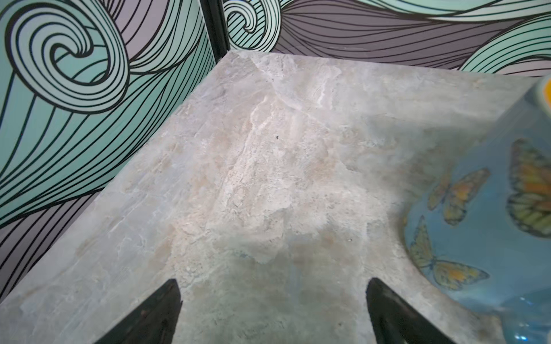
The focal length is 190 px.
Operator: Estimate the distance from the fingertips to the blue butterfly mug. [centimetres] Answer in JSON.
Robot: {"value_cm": 11}
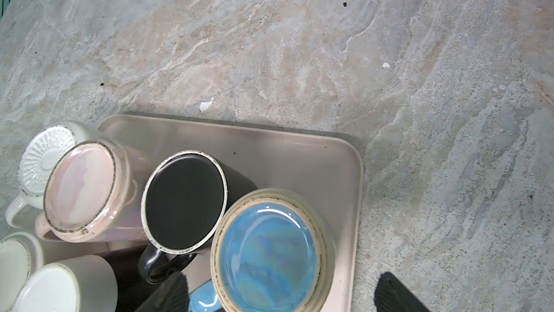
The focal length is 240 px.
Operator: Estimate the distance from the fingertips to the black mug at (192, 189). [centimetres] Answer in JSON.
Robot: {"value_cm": 14}
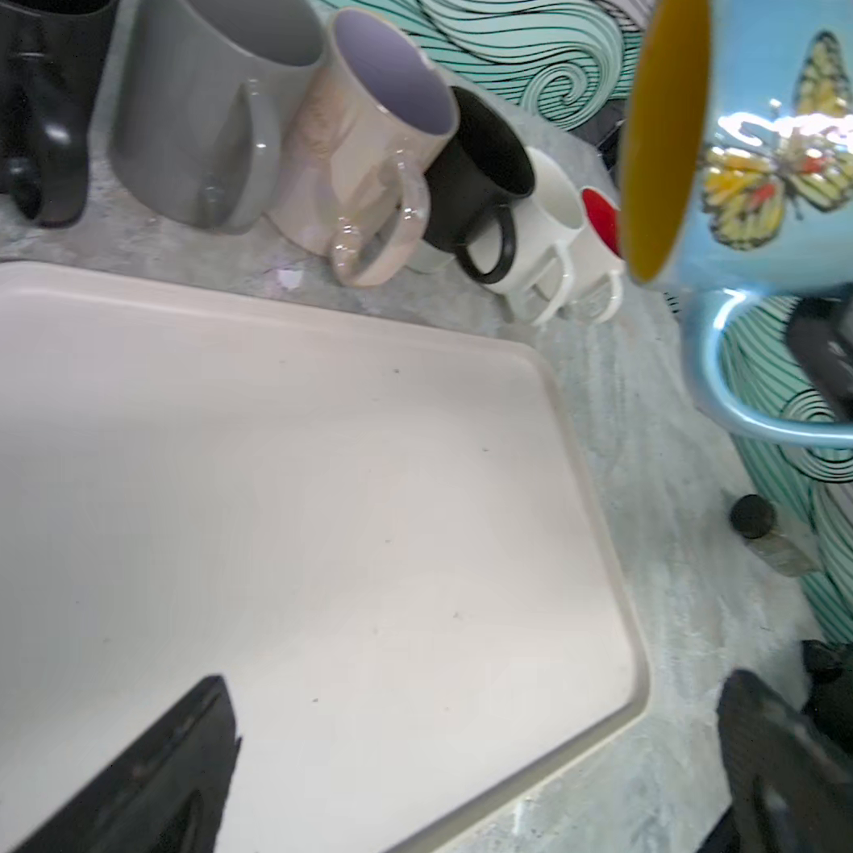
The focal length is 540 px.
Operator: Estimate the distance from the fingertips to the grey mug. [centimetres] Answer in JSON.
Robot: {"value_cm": 26}
